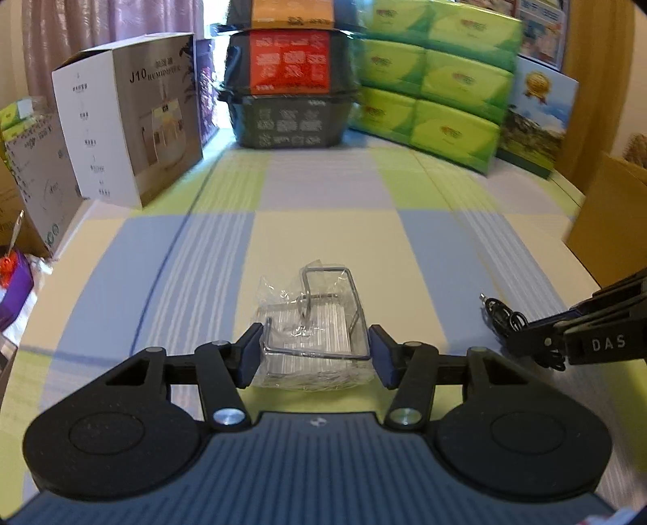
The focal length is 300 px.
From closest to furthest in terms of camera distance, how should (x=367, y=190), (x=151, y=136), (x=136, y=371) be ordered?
(x=136, y=371) < (x=151, y=136) < (x=367, y=190)

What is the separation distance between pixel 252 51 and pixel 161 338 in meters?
0.341

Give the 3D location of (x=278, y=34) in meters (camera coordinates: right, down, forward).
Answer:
(-0.055, -0.286, 0.297)

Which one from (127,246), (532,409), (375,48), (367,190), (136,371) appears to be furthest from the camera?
(375,48)

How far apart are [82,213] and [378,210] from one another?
111.6cm

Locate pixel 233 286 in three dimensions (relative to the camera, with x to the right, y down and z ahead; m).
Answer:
(-0.068, 0.019, 0.222)

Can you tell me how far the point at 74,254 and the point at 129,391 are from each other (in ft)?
0.878

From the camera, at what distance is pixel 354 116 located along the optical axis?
0.470 meters

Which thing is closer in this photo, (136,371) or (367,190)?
(136,371)

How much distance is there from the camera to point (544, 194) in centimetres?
38.3

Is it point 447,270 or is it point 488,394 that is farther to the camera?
point 447,270

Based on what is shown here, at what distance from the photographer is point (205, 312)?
0.202 metres

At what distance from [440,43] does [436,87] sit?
0.225ft

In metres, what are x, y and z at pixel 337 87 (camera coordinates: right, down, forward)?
(0.020, -0.233, 0.354)

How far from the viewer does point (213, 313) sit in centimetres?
20.2

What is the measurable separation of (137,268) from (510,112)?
22.91 inches

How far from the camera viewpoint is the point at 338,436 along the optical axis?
55 mm

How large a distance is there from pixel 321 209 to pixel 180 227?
14.3 cm

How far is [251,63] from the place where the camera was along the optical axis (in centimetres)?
31.2

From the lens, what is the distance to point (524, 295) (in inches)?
8.97

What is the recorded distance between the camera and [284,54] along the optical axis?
0.311m

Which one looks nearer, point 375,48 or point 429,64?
point 429,64

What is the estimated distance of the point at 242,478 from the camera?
0.042 metres
